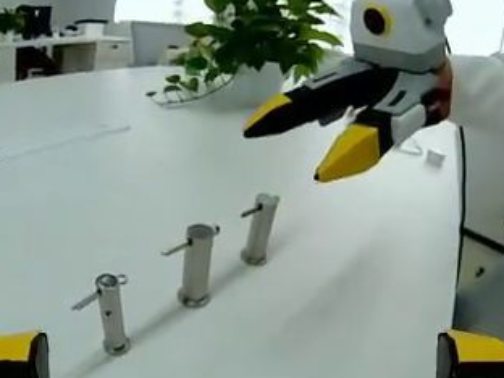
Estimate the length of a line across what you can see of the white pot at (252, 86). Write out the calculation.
Physical size ~ 15.9 cm
Edges: (225, 92), (283, 81)
Size in pixels = sqrt((283 - 225)**2 + (92 - 81)**2) = 59 px
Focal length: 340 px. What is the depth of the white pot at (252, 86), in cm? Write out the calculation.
Distance from the camera = focal length * physical size / size in pixels = 340 * 15.9 / 59 = 91.6 cm
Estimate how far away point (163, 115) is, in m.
0.703
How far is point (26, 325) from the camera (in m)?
0.200
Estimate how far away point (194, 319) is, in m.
0.243
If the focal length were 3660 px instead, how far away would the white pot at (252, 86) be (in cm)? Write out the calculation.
Distance from the camera = focal length * physical size / size in pixels = 3660 * 15.9 / 59 = 986.3 cm
